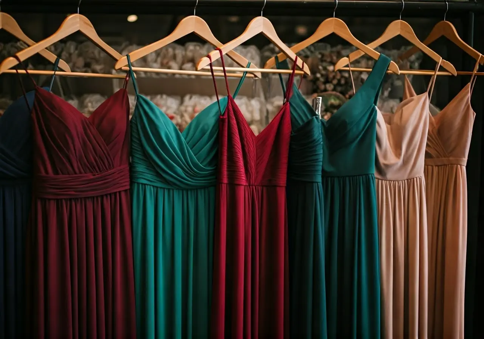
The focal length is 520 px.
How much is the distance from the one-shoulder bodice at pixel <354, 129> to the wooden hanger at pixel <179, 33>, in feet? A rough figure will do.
It's about 2 feet.
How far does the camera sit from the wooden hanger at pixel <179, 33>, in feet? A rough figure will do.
About 5 feet from the camera.
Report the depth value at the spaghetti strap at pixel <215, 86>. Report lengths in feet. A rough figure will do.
Somewhere near 5 feet.
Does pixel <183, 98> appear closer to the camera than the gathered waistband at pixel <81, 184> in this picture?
No.
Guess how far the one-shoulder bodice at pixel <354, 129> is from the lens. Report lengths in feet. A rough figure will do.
Estimated at 5 feet.
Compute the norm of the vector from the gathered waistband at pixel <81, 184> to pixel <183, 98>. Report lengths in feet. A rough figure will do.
roughly 2 feet
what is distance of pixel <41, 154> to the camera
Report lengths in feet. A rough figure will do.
The camera is 5 feet from pixel <41, 154>.
